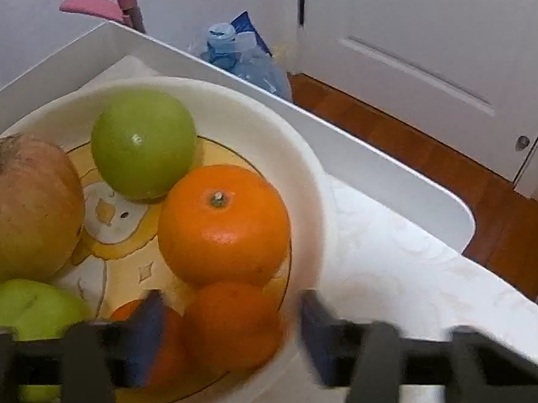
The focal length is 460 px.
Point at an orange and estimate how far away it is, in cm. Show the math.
Position in the image: (223, 226)
Edges: (158, 225), (289, 225)
Apparent span = 289 - 158 = 131 px
Physical span: about 5.5 cm
Distance = focal length * physical span / apparent span = 460 * 5.5 / 131 = 19.3 cm
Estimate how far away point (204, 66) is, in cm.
26.1
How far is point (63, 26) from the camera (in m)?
0.78
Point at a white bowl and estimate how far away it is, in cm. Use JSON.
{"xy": [230, 118], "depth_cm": 24.8}
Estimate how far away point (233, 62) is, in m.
0.85
